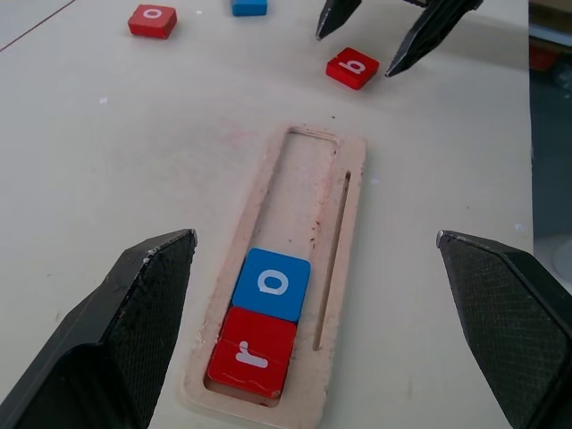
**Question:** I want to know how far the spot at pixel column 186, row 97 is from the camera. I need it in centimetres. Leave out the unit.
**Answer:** 24.2

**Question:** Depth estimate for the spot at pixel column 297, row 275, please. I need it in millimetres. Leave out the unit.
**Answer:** 167

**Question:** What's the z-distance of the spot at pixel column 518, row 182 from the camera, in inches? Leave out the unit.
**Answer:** 8.8

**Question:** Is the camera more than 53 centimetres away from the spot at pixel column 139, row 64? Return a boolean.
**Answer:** False

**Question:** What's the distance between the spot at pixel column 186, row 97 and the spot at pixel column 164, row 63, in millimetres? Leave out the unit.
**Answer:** 42

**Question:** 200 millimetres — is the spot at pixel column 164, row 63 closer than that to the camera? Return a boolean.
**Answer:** False

